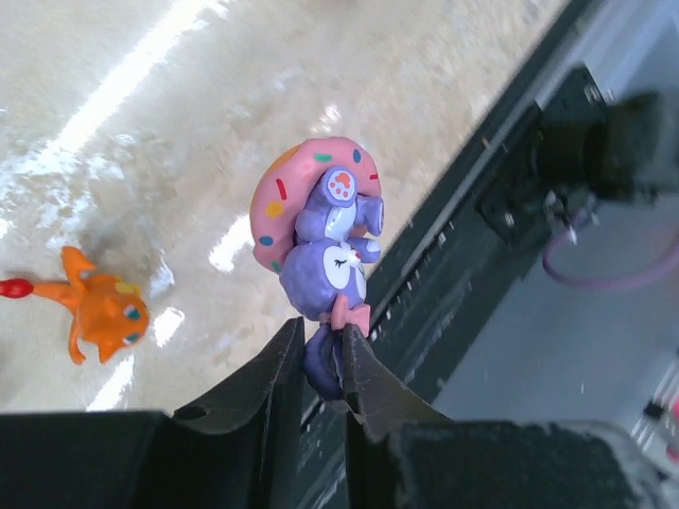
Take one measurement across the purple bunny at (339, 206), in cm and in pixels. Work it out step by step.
Real size ≈ 2.7 cm
Opposite edges: (339, 167), (339, 241)
Size in the image = 241 - 167 = 74 px
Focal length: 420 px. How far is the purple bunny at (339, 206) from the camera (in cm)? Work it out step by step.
Distance from the camera = focal length × real size / size in the image = 420 × 2.7 / 74 = 15.3 cm
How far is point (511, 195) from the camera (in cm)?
42.3
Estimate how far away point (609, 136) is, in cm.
33.2
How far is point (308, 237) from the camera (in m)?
0.144
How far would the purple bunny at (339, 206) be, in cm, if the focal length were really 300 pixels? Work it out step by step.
Distance from the camera = focal length × real size / size in the image = 300 × 2.7 / 74 = 10.9 cm
